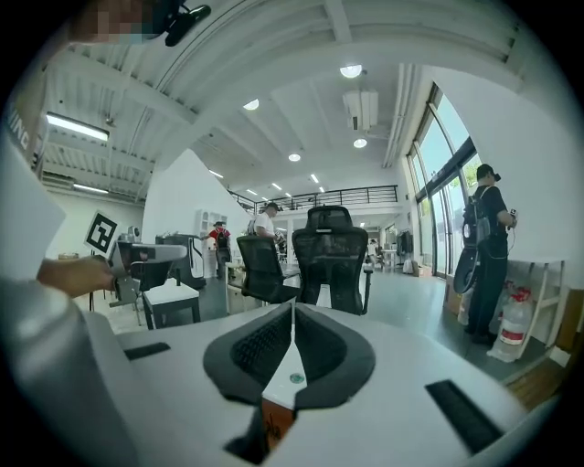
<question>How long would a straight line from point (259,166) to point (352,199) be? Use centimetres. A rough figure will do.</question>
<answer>My estimate is 454 cm.</answer>
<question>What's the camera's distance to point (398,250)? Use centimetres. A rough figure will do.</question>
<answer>Point (398,250) sits about 421 cm away.</answer>
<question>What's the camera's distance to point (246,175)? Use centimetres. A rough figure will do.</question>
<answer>It's 642 cm away.</answer>
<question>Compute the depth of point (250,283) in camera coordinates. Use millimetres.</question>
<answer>1287 mm from the camera.</answer>
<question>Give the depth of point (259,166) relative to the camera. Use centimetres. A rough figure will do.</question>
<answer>Point (259,166) sits about 623 cm away.</answer>
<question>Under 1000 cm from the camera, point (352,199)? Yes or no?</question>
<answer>Yes.</answer>
